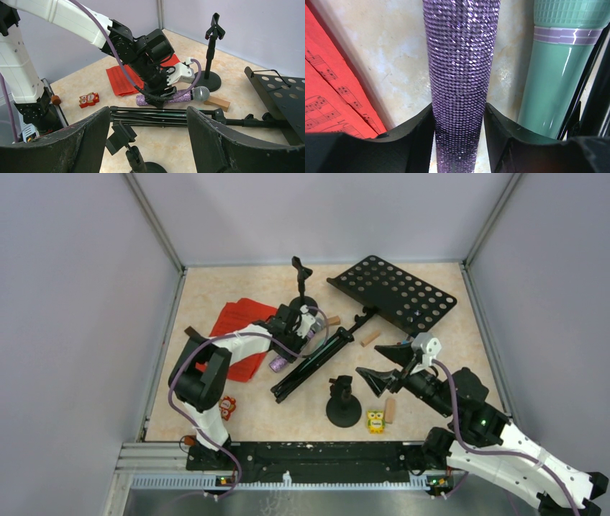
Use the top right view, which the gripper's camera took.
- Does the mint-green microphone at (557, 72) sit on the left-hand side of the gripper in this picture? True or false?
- false
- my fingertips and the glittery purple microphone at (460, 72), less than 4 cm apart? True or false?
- false
